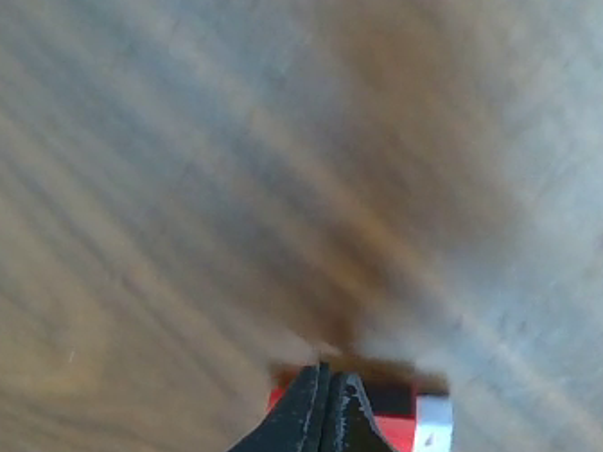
Q: Camera-to-surface at column 63, row 13 range in centimeters? Roughly is fine.
A: 14 centimeters
Q: What's the distance from my viewpoint to the surface at column 542, row 323 in centimeters? Roughly is fine.
A: 15 centimeters
Q: How much distance separates the camera from the surface at column 526, row 307 in centimeters? Roughly is fine.
A: 15 centimeters
Q: I want to know how far the surface at column 45, row 52 is from the camera. Report lengths in centimeters. Roughly is fine.
A: 14 centimeters
